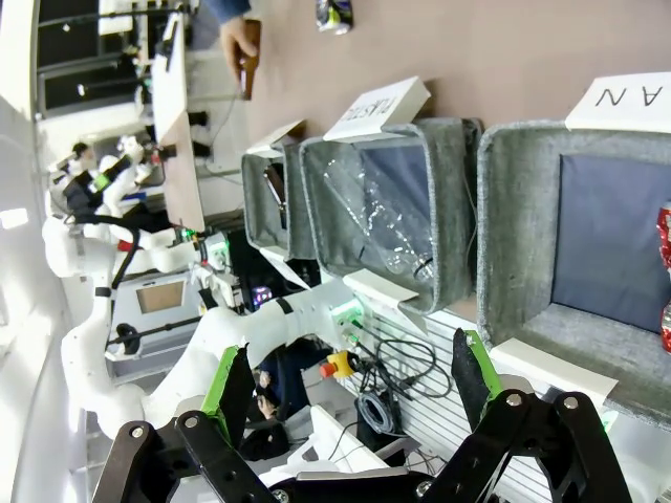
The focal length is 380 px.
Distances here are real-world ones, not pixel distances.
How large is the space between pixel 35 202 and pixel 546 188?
18.785 ft

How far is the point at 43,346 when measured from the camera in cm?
319.1

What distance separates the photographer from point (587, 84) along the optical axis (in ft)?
0.937

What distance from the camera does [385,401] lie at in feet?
3.158

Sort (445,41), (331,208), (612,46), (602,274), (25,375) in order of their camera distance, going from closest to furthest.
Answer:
(612,46) → (602,274) → (445,41) → (331,208) → (25,375)

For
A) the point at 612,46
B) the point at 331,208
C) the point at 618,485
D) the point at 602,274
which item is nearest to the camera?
the point at 618,485

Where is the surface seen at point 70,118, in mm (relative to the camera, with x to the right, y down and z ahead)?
(-3925, -2088, 4473)

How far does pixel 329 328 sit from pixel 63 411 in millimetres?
3736

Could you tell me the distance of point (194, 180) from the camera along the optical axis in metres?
1.819

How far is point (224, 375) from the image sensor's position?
0.118 metres

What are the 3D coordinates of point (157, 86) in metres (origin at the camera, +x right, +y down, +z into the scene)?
(-1.202, -1.176, 2.234)

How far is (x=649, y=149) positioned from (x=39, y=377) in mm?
4193

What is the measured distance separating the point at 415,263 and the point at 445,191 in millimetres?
183

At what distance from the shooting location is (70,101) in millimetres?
4395

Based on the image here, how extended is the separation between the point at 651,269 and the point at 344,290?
76.8cm

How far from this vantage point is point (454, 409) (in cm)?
77.3

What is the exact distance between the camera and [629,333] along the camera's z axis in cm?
29.3

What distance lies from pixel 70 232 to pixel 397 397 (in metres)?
0.899

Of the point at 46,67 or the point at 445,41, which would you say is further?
the point at 46,67

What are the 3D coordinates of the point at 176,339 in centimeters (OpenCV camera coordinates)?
(-215.5, 108.9, 486.3)

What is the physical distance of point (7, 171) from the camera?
10.299 ft

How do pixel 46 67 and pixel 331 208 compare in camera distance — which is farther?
pixel 46 67

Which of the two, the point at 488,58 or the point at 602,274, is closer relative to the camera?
the point at 602,274
